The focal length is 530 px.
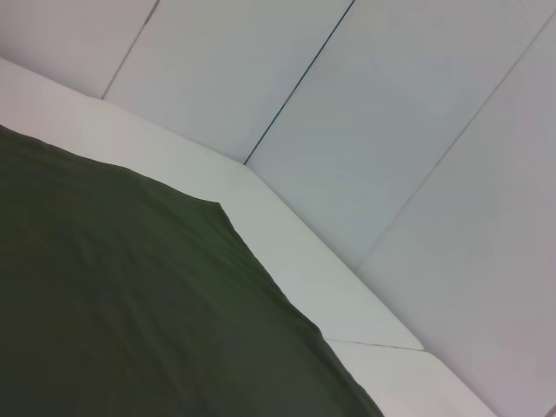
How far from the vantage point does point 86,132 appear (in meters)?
0.74

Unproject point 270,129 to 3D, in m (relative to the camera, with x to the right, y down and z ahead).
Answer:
(-0.004, -0.189, 1.202)

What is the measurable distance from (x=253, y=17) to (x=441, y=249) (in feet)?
1.83

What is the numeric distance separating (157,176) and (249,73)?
1.358ft

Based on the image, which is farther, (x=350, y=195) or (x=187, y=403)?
(x=350, y=195)

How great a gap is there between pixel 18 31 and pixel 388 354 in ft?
2.35

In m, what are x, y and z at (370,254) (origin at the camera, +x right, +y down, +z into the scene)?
(0.185, 0.079, 0.995)

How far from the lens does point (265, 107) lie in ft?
3.83

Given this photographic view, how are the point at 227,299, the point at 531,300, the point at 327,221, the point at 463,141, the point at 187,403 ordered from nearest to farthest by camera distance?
the point at 187,403
the point at 227,299
the point at 531,300
the point at 463,141
the point at 327,221

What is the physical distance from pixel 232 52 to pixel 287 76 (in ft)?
0.52

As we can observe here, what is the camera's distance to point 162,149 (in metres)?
0.91

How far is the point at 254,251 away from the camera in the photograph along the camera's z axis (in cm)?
75.0

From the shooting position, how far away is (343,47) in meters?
1.13

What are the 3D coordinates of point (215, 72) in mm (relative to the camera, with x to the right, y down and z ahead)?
(-112, -274, 1039)

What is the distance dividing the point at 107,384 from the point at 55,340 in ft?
0.15

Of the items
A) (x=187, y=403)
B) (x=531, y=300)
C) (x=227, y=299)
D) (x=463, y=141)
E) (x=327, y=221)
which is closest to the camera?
(x=187, y=403)

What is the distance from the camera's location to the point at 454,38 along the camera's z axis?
3.233 feet

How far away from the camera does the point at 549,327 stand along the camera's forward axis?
0.78 metres

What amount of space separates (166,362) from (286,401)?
0.12 metres

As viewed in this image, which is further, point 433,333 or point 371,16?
point 371,16

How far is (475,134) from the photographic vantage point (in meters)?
0.92

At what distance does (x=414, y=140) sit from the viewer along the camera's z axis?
98.8 centimetres

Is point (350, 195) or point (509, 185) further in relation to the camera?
point (350, 195)
